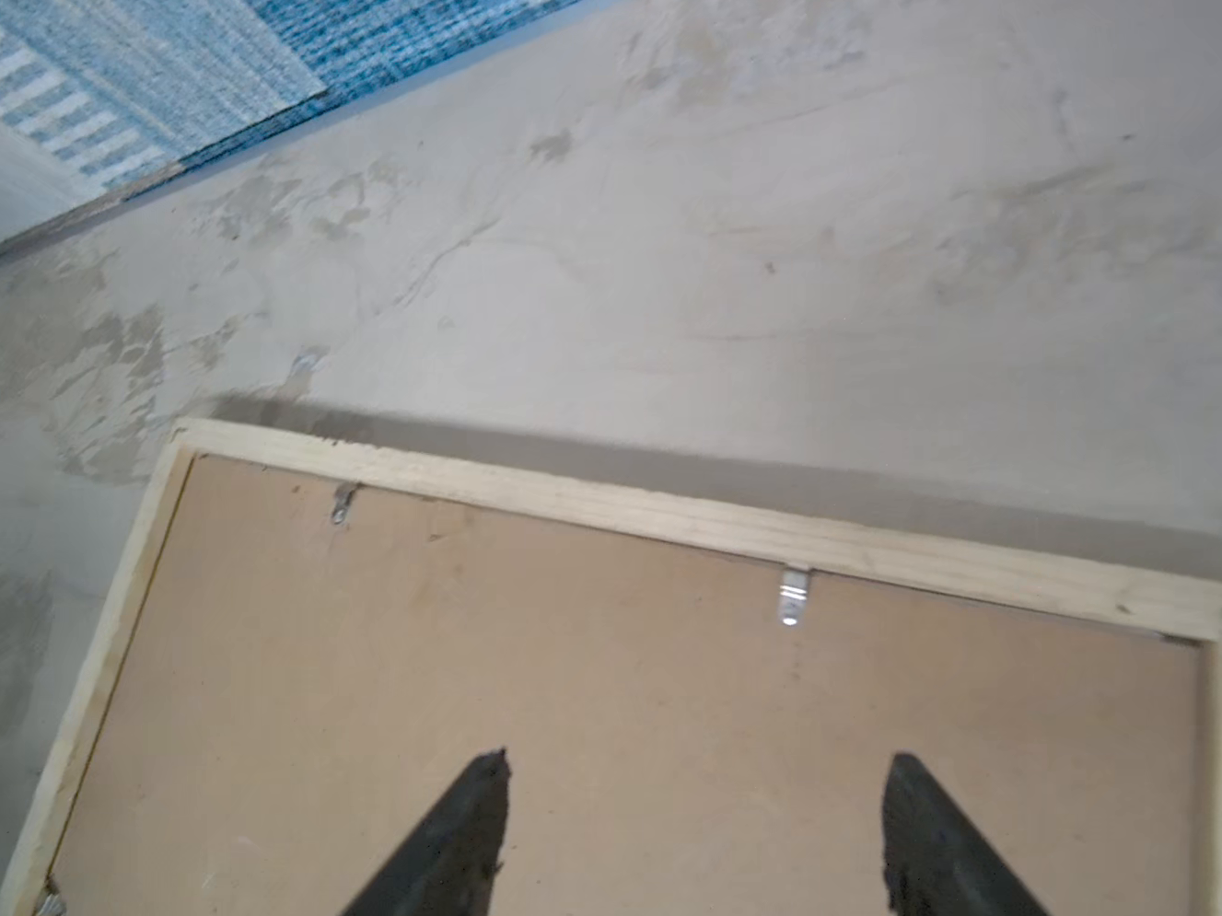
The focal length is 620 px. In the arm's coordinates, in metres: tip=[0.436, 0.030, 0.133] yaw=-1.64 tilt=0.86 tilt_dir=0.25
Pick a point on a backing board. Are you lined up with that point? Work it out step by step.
Backing board: pixel (680, 666)
Going straight down, the gripper lands at: (808, 736)
Offset right in the image ≈ -0.042 m
Offset up in the image ≈ 0.020 m
Image right, in the arm's axes = (cos(yaw), sin(yaw)) = (cos(-1.64), sin(-1.64)) = (-0.069, -0.998)
Image up, in the arm's axes = (-sin(yaw), cos(yaw)) = (0.998, -0.069)
Move = offset right * image right + offset up * image up = -0.042 * (-0.069, -0.998) + 0.020 * (0.998, -0.069) = (0.023, 0.041) m
New position = tip + move = (0.436, 0.030) + (0.023, 0.041) = (0.459, 0.071) m
Distance to move = sqrt(0.023^2 + 0.041^2) = 0.047 m
Lined up (within 0.02 m)? 0.047 >= 0.02, so no
